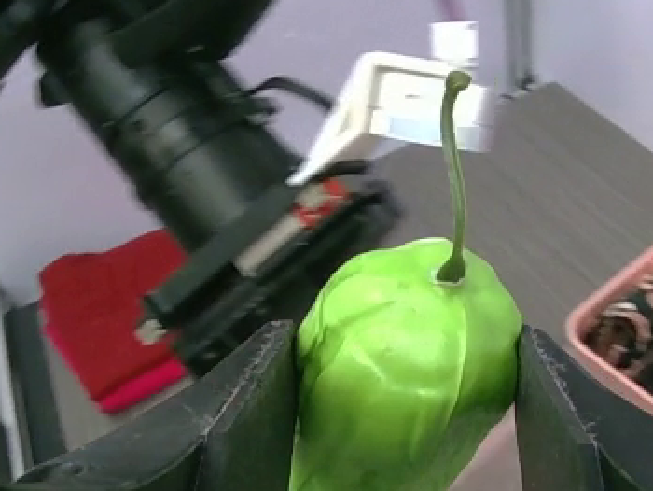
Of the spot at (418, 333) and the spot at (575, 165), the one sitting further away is the spot at (575, 165).
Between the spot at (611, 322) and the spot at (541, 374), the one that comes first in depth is the spot at (541, 374).
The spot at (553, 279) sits 72 cm from the camera.
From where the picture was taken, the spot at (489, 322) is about 13 cm away.
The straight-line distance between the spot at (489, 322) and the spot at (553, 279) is 62 cm.
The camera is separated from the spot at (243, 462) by 10 cm.
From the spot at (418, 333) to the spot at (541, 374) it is 2 cm.
